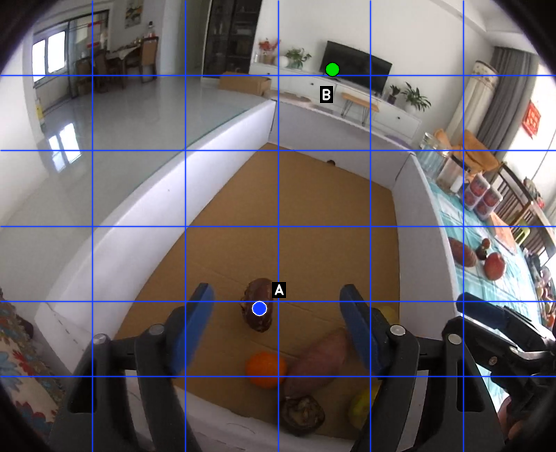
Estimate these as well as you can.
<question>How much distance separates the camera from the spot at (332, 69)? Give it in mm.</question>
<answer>2103 millimeters.</answer>
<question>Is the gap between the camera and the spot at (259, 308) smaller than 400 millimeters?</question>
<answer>Yep.</answer>
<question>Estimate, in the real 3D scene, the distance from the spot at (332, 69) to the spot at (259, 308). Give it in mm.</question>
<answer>Somewhere around 2963 millimeters.</answer>
